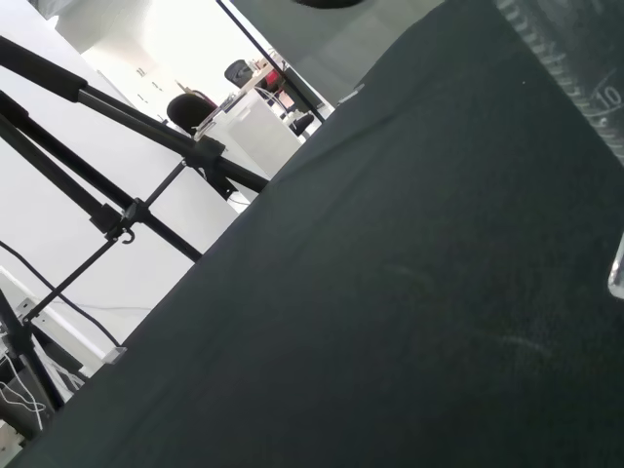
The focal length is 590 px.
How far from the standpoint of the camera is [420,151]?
1.260 feet

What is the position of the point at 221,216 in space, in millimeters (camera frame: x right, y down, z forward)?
(-466, -91, 2987)

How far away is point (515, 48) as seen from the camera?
412mm

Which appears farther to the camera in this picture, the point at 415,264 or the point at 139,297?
the point at 139,297

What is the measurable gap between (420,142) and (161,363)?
9.51 inches

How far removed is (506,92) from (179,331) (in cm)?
29.3

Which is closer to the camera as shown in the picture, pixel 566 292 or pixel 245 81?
pixel 566 292

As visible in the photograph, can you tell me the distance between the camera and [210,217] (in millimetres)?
2910

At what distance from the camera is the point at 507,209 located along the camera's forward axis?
24.5 centimetres

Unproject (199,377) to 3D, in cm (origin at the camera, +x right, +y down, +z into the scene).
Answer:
(-6.8, 8.4, 35.2)

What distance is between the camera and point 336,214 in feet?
1.34

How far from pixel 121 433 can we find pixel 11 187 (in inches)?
81.06

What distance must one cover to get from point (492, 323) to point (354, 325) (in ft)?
0.26

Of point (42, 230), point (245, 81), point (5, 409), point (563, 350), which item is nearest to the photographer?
point (563, 350)

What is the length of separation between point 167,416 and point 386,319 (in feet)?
0.54

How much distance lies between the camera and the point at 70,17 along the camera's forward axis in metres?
6.61

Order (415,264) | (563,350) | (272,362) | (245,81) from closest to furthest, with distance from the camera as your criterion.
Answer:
(563,350) < (415,264) < (272,362) < (245,81)

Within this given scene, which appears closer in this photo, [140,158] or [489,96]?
[489,96]

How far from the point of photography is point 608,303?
0.537 feet

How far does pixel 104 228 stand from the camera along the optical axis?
812 mm

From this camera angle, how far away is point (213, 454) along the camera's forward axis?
0.863 feet

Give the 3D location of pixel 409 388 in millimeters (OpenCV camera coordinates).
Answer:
(31, 51, 198)

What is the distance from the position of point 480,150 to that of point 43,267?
212.4 cm
